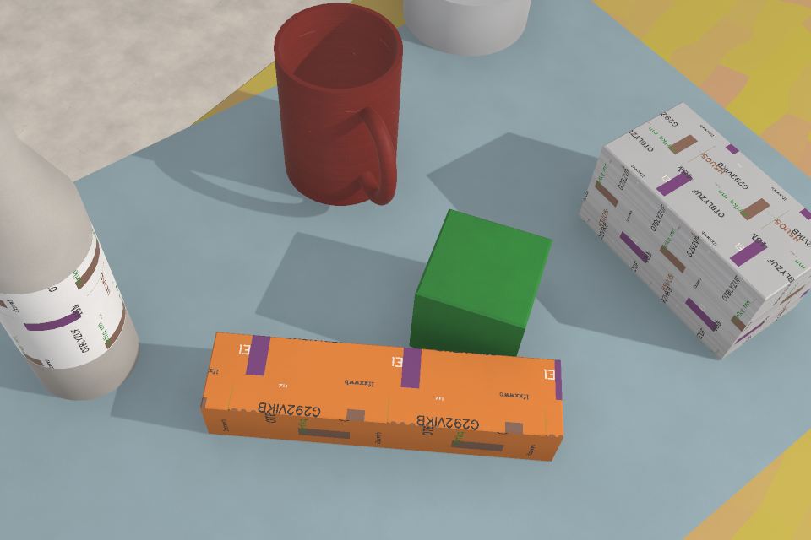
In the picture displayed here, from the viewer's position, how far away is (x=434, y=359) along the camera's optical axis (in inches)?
19.37

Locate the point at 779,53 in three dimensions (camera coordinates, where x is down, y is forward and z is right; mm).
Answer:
(-170, 696, 293)

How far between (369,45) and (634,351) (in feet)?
0.829

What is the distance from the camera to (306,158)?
22.05 inches

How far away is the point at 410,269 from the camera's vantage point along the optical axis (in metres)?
0.567

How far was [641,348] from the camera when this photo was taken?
0.544 metres

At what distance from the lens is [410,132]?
631 mm

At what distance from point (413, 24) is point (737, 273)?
32.2cm

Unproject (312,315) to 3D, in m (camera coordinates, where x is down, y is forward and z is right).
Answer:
(0.028, 0.545, -0.057)

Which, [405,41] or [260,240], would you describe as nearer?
[260,240]

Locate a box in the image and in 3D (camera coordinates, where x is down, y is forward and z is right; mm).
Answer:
(383,396), at (68, 478, -12)

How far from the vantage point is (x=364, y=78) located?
23.23 inches

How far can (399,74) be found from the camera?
0.529 m

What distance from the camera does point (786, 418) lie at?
52.2 centimetres

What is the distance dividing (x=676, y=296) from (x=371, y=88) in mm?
226

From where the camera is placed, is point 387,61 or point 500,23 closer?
point 387,61

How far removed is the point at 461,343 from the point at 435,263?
0.051m

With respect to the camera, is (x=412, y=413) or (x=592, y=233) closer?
(x=412, y=413)
